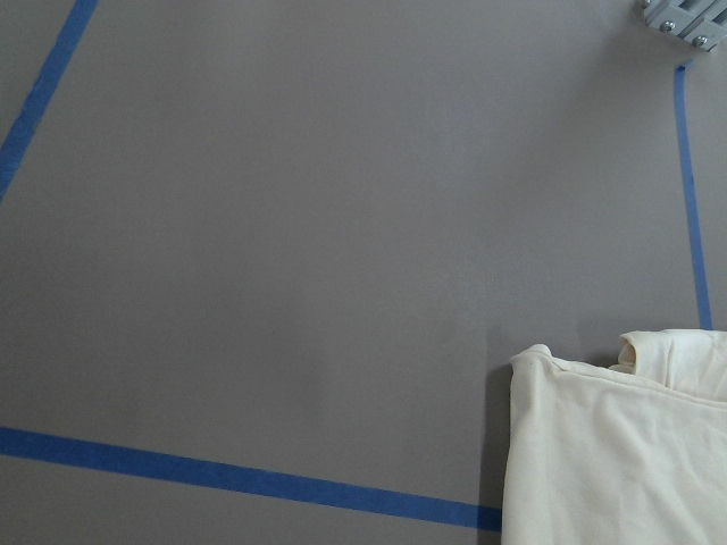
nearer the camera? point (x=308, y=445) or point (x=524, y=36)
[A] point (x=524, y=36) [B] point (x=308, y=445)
[B] point (x=308, y=445)
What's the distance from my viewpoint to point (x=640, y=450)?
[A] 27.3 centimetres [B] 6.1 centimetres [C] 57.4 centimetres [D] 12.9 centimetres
[A] 27.3 centimetres
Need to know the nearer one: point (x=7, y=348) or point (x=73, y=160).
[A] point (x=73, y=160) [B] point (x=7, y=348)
[B] point (x=7, y=348)
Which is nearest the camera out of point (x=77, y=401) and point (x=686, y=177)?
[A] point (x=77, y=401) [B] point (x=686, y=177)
[A] point (x=77, y=401)
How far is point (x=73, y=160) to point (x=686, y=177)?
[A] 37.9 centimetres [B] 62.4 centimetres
[A] 37.9 centimetres
